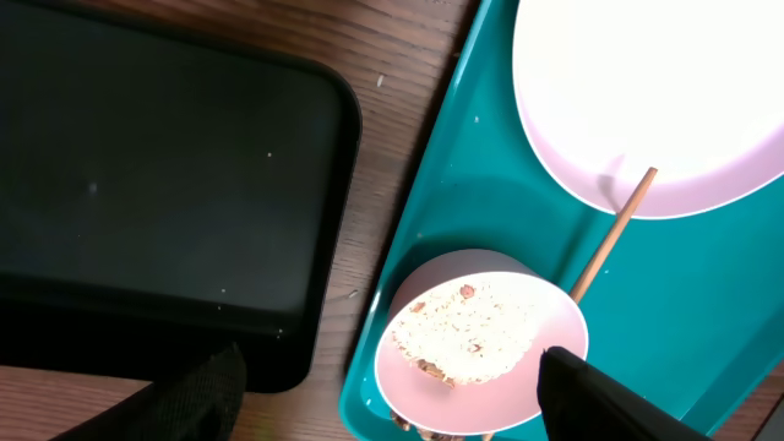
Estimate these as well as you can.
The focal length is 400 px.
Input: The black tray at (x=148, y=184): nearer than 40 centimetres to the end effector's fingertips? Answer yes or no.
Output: Yes.
